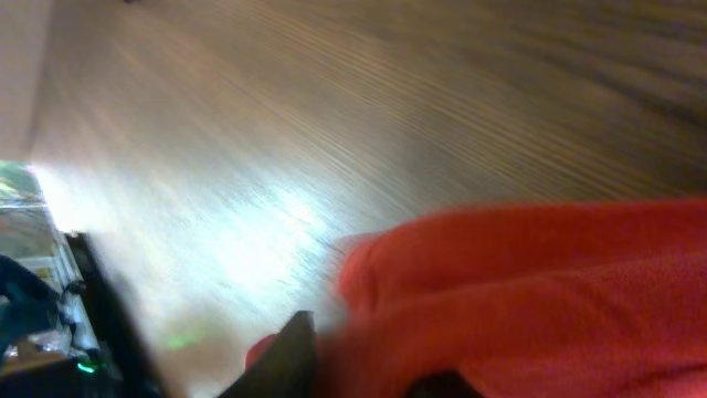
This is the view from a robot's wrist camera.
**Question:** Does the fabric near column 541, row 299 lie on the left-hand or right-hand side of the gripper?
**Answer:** right

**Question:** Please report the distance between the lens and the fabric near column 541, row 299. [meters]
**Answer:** 0.11

